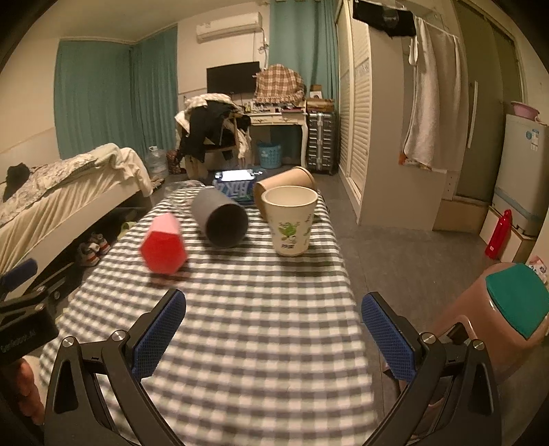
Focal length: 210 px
Q: In a Ken Burns effect going from the pink faceted cup located at (162, 244) to the white paper cup located at (290, 221), does the view drift left or right?
A: Right.
Q: Suppose a toy car drives from the pink faceted cup located at (162, 244) straight to the photo's left side. Does it have to cross the middle of the photo?
A: No.
